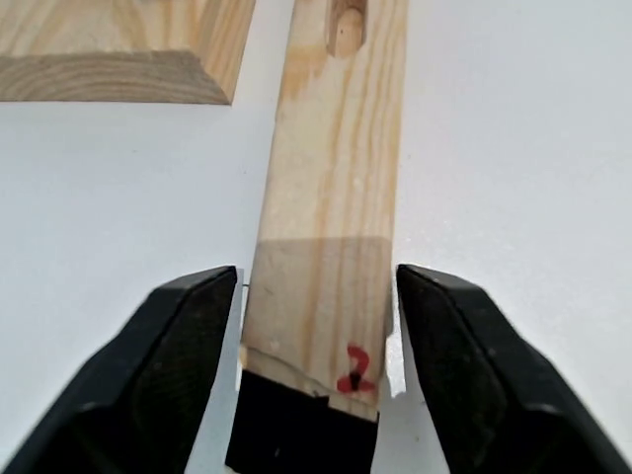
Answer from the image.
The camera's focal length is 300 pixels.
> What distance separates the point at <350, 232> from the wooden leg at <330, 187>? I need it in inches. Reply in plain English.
The wooden leg at <330, 187> lies at a distance from the point at <350, 232> of about 0.7 in.
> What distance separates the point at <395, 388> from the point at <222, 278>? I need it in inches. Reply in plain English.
The point at <222, 278> lies at a distance from the point at <395, 388> of about 2.5 in.
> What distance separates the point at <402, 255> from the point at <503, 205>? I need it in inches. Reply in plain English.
The point at <503, 205> lies at a distance from the point at <402, 255> of about 1.5 in.
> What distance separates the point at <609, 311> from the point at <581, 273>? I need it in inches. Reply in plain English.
The point at <581, 273> lies at a distance from the point at <609, 311> of about 0.5 in.
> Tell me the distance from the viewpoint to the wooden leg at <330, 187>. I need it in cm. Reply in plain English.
The z-distance from the camera to the wooden leg at <330, 187> is 9.7 cm.
